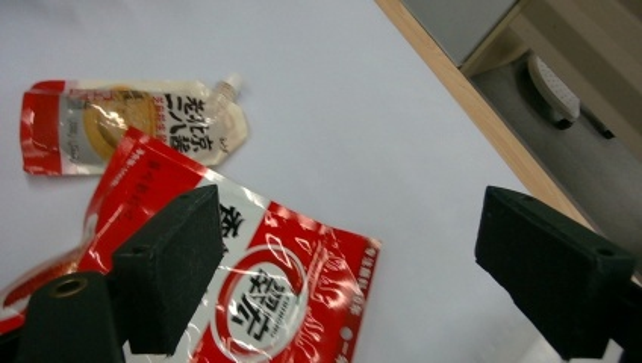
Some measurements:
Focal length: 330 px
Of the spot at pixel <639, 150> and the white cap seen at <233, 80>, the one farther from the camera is the spot at pixel <639, 150>.
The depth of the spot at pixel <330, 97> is 0.37 metres.
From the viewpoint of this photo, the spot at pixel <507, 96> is 1.63 metres away.
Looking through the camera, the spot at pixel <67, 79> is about 0.28 metres away.
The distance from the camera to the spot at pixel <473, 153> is 0.40 metres.
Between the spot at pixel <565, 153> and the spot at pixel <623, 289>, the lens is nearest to the spot at pixel <623, 289>.
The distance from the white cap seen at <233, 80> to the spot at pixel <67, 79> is 0.14 metres.
